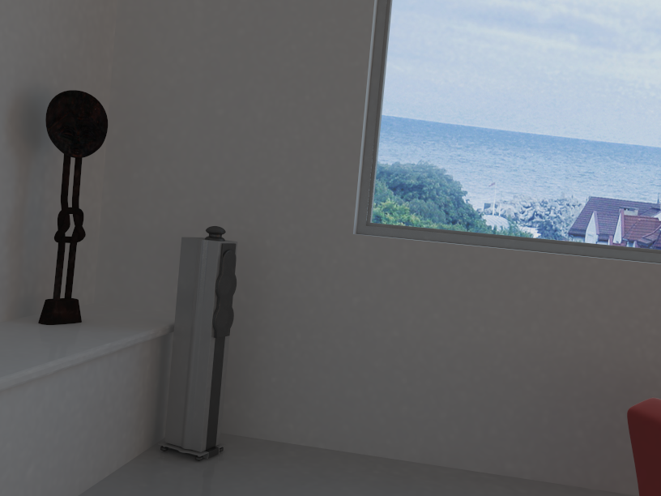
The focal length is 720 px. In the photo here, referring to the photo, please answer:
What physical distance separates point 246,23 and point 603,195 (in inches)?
85.3

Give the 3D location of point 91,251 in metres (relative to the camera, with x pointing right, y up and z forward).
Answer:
(-1.37, -0.02, 4.17)

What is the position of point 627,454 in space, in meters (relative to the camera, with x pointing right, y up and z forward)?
(1.53, -1.06, 3.67)

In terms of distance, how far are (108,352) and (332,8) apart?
7.06ft

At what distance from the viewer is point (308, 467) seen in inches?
145

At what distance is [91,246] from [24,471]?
1.69 metres

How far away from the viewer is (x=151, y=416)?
377 centimetres

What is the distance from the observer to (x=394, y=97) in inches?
157

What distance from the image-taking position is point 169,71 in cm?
412

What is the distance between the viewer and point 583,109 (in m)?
3.78

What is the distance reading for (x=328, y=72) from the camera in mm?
3931

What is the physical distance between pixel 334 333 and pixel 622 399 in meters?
1.54

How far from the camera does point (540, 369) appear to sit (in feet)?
12.3

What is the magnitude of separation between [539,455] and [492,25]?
2.32 m

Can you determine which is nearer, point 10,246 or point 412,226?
point 10,246

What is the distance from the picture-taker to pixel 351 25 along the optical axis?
3.90 meters

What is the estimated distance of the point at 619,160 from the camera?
3756 millimetres

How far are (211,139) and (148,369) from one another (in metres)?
1.32

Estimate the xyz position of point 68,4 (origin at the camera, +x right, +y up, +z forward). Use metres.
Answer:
(-1.34, 1.25, 3.71)

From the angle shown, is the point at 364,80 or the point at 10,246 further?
the point at 364,80

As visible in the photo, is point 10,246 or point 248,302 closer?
point 10,246
